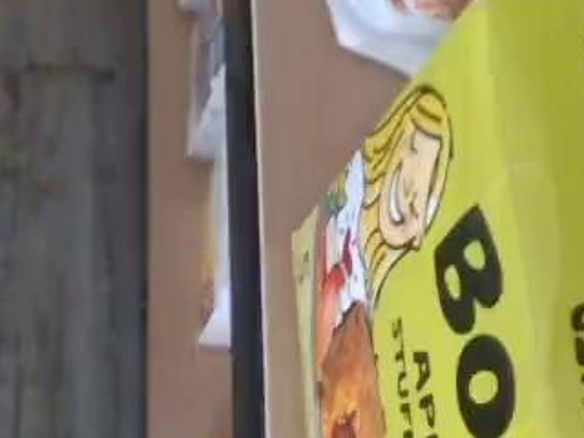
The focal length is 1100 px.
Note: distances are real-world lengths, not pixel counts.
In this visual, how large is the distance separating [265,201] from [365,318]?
0.10 metres

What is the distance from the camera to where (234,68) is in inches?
15.56

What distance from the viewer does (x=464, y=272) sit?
199 millimetres

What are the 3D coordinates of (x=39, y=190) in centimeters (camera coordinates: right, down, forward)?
(-24.0, -2.8, 108.7)

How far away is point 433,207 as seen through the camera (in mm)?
215

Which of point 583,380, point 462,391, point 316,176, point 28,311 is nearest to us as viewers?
point 583,380

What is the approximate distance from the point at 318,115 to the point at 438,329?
0.16m

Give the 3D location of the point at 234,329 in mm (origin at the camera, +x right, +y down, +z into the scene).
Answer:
(-19, 38, 382)

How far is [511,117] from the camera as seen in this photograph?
7.49 inches

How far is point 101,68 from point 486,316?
0.99 metres

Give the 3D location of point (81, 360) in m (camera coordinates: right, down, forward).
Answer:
(-0.191, 0.129, 1.039)

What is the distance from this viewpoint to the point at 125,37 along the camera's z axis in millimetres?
1161

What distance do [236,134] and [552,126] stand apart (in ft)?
0.67

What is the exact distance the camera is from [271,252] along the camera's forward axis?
33.5 centimetres

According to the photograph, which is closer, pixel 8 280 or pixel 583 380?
pixel 583 380

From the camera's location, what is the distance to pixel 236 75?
1.272ft

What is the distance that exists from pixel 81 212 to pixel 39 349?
0.450ft

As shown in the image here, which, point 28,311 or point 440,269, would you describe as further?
point 28,311

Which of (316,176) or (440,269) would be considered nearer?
(440,269)

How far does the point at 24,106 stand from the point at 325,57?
0.80 metres

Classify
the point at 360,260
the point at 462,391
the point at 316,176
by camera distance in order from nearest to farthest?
the point at 462,391
the point at 360,260
the point at 316,176

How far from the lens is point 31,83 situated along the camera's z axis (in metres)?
1.12

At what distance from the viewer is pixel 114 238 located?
1084mm
